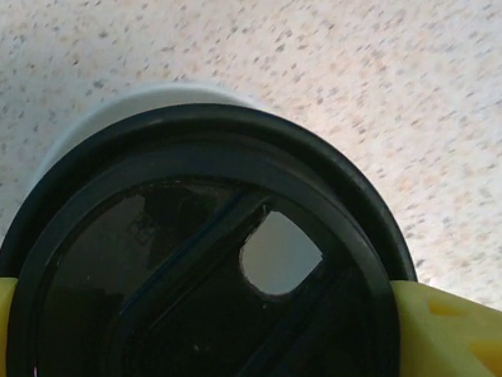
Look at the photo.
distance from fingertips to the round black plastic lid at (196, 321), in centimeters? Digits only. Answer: 0.5
